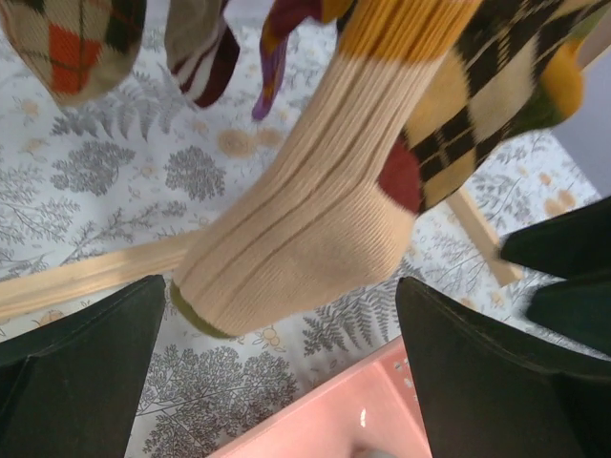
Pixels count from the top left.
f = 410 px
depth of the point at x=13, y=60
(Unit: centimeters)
Its depth is about 38.3 cm.

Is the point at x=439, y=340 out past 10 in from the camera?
no

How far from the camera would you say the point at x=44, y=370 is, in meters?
About 0.074 m from the camera.

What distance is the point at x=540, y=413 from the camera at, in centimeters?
About 6.8 cm.

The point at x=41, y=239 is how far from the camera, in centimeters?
31.4 cm or so.

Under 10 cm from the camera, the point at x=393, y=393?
no

